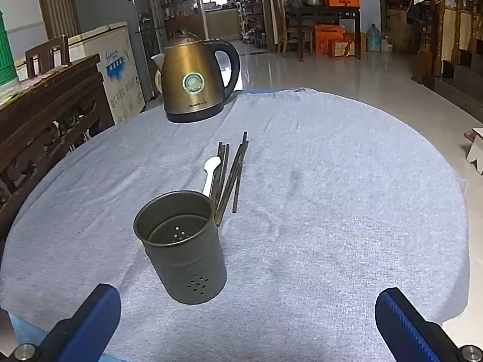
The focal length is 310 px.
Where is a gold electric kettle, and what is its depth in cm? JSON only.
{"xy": [194, 92], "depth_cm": 70.5}
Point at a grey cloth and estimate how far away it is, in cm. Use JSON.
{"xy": [350, 207], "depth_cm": 42.3}
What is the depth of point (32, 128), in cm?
60.4
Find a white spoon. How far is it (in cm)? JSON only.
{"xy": [214, 162], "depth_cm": 55.7}
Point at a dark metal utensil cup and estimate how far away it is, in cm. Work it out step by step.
Location: (175, 227)
Endpoints: (167, 193), (193, 304)
Size in pixels = √((193 - 167)² + (304 - 193)²) = 114 px
True size ≈ 12.3 cm
Distance = focal length × true size / size in pixels = 310 × 12.3 / 114 = 33.4 cm
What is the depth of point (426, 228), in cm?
36.9
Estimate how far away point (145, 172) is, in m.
0.565
